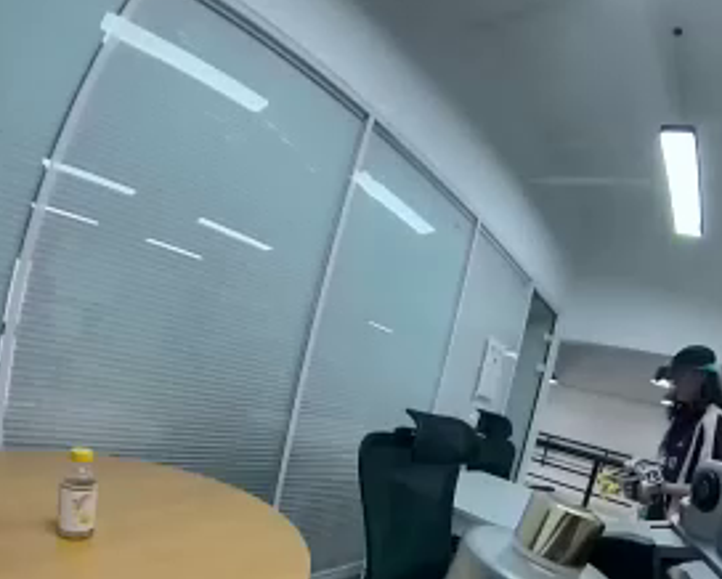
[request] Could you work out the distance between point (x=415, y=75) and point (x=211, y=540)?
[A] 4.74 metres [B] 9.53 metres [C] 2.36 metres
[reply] [C]
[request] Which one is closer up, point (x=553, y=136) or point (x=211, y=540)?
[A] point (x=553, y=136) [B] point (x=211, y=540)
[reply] [B]
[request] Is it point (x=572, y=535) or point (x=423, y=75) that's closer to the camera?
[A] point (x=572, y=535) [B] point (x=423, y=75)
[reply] [A]
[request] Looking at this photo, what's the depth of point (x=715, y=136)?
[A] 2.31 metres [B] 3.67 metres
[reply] [A]
